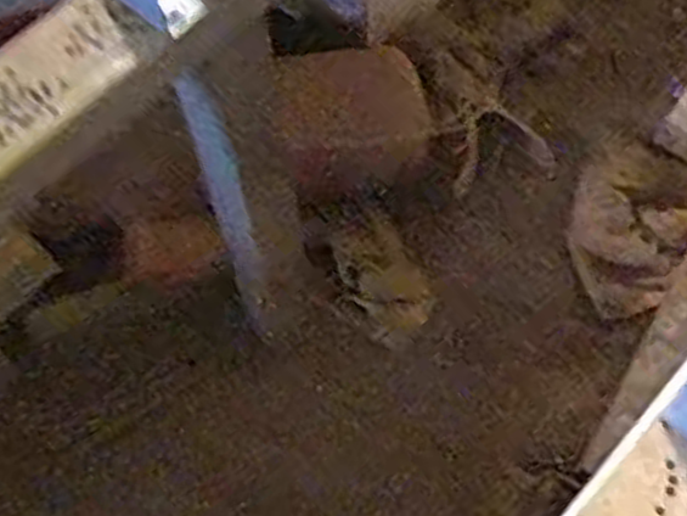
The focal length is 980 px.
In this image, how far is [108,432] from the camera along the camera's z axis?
797 millimetres

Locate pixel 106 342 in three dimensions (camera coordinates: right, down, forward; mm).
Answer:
(-190, 67, 793)

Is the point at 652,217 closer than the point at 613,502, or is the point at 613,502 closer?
the point at 613,502

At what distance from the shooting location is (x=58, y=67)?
41.7cm

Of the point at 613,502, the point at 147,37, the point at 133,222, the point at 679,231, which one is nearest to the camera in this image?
the point at 613,502

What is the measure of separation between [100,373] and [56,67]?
1.379 feet

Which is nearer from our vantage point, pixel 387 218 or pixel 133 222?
pixel 133 222

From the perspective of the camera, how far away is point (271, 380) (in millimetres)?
833

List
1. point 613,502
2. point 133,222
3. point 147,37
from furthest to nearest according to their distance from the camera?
point 133,222 > point 147,37 > point 613,502

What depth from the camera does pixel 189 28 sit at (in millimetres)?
427

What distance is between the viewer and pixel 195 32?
433 mm

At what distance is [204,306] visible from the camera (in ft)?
2.68

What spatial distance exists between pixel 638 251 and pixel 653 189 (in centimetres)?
6.1

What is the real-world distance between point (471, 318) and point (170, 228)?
27.1 cm

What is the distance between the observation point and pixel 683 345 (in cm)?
81.0

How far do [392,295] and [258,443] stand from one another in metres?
0.17

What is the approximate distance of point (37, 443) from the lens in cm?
77.8

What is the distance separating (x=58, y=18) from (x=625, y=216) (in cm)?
55.9

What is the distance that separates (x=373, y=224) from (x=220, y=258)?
13.8 centimetres

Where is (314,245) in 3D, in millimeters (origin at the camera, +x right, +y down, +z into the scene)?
(-25, -11, 850)

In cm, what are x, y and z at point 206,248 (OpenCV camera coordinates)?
(-11.4, -0.8, 81.5)

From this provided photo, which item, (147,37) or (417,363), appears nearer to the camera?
(147,37)

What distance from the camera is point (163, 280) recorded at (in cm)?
80.7
